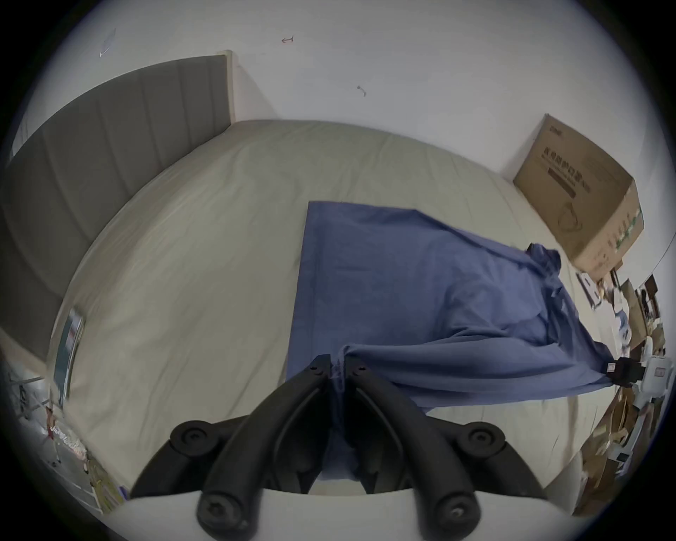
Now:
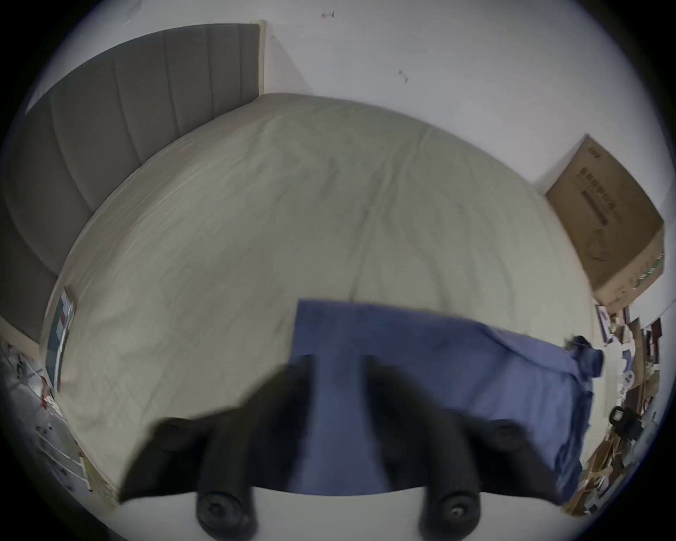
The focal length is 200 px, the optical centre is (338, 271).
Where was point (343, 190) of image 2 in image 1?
[308, 203]
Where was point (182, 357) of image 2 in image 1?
[186, 348]
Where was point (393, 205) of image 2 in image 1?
[352, 210]
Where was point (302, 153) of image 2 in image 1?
[273, 176]
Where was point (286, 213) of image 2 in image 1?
[262, 227]
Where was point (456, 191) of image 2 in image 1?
[412, 189]
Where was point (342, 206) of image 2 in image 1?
[308, 217]
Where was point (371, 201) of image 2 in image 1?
[332, 209]
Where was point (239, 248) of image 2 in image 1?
[227, 258]
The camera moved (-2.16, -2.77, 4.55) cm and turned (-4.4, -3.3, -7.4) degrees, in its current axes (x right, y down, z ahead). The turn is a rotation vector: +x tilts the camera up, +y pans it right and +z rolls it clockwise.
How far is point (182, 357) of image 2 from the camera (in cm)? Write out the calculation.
Same point in image 1: (186, 348)
Lens distortion: too large to triangulate
Estimated depth ≈ 13.1 cm
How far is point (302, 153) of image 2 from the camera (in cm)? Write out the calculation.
Same point in image 1: (273, 176)
Lens distortion: too large to triangulate
Estimated depth ≈ 30.9 cm
